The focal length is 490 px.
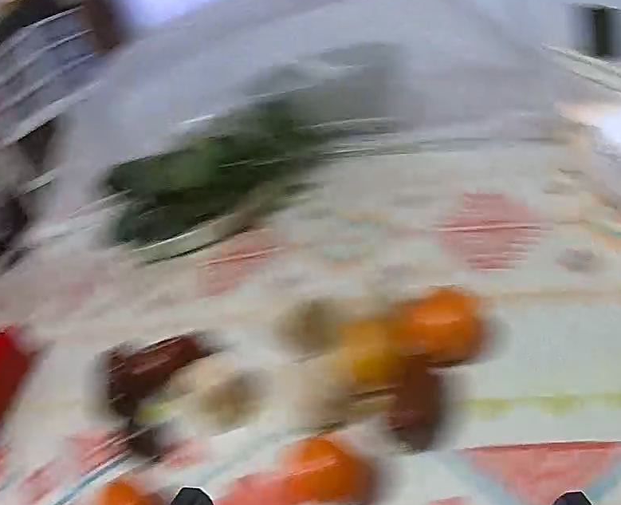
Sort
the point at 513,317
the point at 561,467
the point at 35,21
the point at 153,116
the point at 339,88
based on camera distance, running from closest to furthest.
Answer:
1. the point at 561,467
2. the point at 513,317
3. the point at 339,88
4. the point at 153,116
5. the point at 35,21

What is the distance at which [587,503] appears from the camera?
0.081 meters

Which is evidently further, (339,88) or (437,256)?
(339,88)

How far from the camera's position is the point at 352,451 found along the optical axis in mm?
167

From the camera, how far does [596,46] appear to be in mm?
469

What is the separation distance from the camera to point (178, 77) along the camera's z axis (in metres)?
0.578

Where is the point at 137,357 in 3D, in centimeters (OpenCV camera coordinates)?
(-10.3, 5.7, 27.2)

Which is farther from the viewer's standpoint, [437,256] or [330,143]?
[330,143]

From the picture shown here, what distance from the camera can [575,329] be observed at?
0.209 meters

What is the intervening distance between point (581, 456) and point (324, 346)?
13.9 cm

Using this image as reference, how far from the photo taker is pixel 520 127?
36.9cm

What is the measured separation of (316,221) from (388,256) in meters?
0.087

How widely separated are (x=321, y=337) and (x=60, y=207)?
52.4 cm

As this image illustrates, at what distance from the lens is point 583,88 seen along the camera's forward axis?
343mm

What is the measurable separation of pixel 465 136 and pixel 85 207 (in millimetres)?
476

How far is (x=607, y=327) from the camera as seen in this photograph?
203 millimetres

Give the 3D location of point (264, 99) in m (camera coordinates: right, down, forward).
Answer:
(-0.045, -0.144, 0.442)

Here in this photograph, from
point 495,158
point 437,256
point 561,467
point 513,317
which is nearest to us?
point 561,467

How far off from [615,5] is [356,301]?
784mm

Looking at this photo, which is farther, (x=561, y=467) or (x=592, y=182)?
(x=592, y=182)

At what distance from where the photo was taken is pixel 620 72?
43.4 cm

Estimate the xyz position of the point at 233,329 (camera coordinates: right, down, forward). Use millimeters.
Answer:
(-48, 46, 300)

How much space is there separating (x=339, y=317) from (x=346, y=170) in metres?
0.206
